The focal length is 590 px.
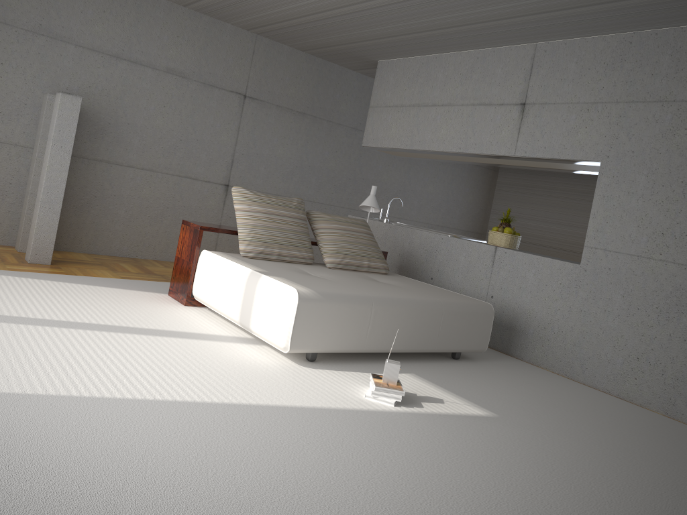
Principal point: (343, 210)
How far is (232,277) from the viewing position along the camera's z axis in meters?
4.65

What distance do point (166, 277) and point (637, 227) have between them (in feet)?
15.2

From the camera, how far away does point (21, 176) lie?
643 centimetres

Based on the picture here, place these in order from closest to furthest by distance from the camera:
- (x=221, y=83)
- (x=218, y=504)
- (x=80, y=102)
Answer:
(x=218, y=504) < (x=80, y=102) < (x=221, y=83)

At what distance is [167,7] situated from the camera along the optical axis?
23.4ft

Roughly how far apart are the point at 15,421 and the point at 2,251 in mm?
4197

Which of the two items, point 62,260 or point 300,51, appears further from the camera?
point 300,51

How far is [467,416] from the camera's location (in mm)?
3655

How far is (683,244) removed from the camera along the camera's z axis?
4.70 metres

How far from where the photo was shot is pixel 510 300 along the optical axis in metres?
5.88

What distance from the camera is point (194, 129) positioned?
754 centimetres

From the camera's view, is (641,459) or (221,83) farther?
(221,83)

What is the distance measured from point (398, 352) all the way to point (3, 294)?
2.99m

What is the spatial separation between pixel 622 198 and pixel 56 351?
451cm

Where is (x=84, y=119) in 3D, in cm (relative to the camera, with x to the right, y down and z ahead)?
(-294, -104, 674)

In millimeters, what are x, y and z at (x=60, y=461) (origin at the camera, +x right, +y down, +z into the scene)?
(-1054, 934, 2206)

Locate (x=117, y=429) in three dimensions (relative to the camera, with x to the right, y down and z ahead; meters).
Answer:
(-0.97, 0.95, 2.56)

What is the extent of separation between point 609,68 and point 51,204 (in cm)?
542

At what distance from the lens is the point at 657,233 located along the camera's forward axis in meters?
4.88

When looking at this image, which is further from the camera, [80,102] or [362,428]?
[80,102]

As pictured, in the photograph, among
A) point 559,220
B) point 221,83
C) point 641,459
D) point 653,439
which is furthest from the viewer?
point 559,220

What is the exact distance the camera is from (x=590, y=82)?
18.2 ft

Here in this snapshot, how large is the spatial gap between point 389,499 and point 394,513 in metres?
0.10
